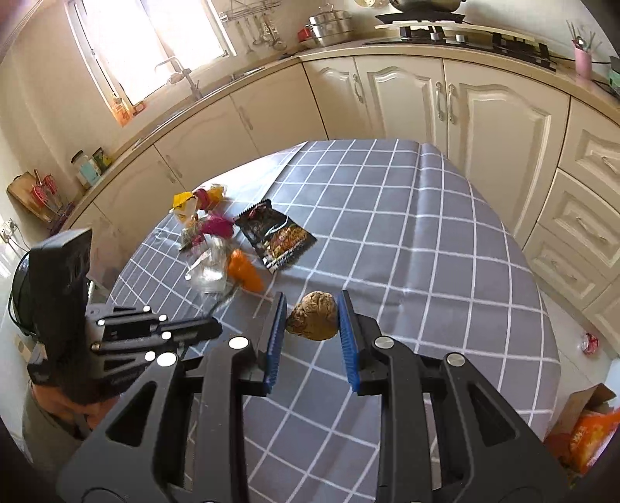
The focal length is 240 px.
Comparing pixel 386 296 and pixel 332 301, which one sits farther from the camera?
pixel 386 296

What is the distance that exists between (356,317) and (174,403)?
78mm

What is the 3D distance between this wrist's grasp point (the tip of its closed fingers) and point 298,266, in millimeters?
94

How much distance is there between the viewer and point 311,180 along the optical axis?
0.30 meters

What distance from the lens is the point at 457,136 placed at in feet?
2.16

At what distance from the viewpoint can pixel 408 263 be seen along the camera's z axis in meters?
0.18

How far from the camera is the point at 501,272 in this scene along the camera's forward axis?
14.5cm

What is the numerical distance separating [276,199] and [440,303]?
225 millimetres

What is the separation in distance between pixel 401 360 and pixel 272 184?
0.30 m

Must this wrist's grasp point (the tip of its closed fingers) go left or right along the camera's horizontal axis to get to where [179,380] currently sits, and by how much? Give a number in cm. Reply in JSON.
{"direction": "left", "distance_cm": 4.4}

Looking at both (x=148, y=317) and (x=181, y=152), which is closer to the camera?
(x=148, y=317)

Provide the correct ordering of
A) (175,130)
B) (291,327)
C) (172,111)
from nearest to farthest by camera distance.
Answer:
(291,327) → (175,130) → (172,111)

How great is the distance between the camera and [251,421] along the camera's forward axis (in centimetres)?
13.7

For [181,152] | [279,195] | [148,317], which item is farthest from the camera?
[181,152]

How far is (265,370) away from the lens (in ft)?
0.23

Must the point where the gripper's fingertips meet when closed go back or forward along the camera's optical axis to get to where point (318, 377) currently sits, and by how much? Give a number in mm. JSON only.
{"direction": "forward", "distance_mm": 21}

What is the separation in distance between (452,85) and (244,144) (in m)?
1.00

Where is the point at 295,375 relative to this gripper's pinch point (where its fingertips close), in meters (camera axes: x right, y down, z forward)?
(-0.013, 0.064, 0.027)

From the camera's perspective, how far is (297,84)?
109.7 centimetres

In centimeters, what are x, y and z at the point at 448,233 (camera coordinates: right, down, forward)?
(12.0, -0.5, 18.7)

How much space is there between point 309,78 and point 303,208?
3.903 ft

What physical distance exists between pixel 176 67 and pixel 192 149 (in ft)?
2.23

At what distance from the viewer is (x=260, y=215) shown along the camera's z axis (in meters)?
0.27

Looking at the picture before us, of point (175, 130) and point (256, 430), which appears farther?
point (175, 130)

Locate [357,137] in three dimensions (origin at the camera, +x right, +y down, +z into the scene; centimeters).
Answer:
(23.9, -53.8, 117.0)

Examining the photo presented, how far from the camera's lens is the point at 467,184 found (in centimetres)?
22.2

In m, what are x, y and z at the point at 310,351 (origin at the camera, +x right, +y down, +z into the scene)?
(-0.001, 0.084, 0.165)
